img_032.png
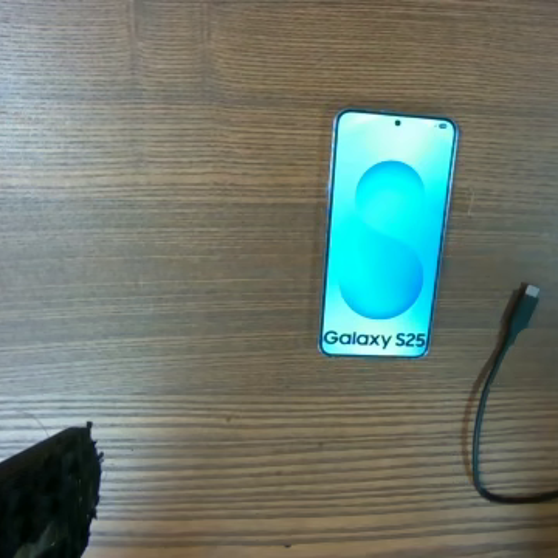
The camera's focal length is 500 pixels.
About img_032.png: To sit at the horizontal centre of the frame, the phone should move left.
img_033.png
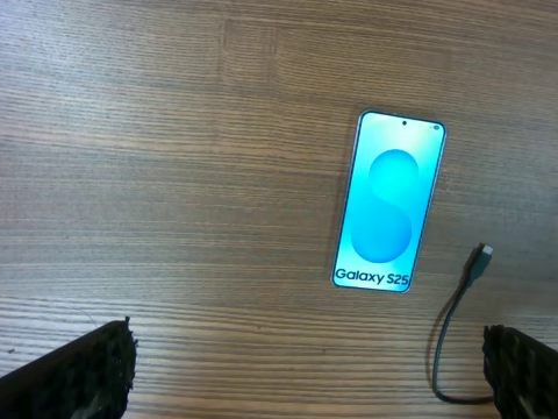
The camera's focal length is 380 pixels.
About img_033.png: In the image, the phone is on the right.
